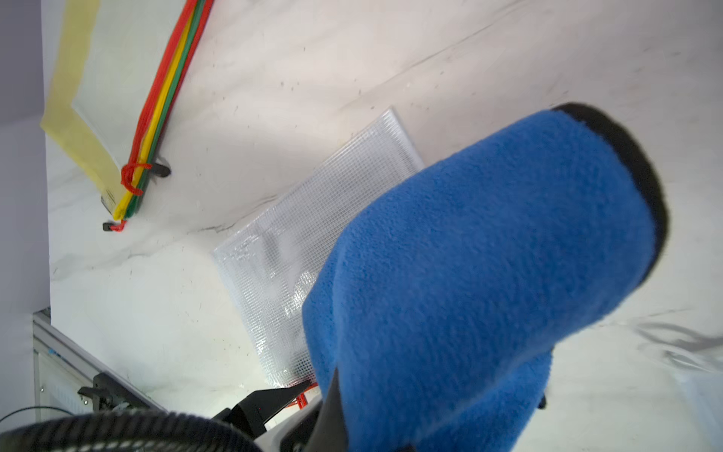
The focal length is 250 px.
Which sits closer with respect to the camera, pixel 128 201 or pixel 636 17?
pixel 636 17

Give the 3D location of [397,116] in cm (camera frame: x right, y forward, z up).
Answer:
(3.4, 21.3, 8.4)

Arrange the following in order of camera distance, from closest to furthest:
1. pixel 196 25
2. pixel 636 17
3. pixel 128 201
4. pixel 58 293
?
pixel 636 17 < pixel 196 25 < pixel 128 201 < pixel 58 293

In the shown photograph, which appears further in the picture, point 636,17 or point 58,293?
point 58,293

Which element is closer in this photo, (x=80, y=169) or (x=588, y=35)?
(x=588, y=35)

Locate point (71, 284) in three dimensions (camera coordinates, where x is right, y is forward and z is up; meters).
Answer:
(-0.486, 0.428, -0.096)

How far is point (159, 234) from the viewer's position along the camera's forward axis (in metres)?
0.334

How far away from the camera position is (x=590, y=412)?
0.611 feet

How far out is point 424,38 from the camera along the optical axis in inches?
7.91

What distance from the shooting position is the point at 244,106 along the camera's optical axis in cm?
26.7

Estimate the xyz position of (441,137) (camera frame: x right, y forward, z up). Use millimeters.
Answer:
(67, 203, 65)

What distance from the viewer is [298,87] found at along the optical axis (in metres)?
0.243

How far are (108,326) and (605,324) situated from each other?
0.616m

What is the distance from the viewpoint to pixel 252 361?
29.6 centimetres

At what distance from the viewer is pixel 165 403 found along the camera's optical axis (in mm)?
365

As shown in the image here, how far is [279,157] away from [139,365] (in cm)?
38.0

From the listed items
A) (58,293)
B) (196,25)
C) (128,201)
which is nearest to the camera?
(196,25)

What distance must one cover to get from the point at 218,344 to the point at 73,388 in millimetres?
399

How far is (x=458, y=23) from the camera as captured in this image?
192 millimetres

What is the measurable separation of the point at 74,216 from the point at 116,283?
13.2 cm

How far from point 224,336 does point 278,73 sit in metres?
0.285

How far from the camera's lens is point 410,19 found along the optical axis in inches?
8.02

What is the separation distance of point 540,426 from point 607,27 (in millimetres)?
270
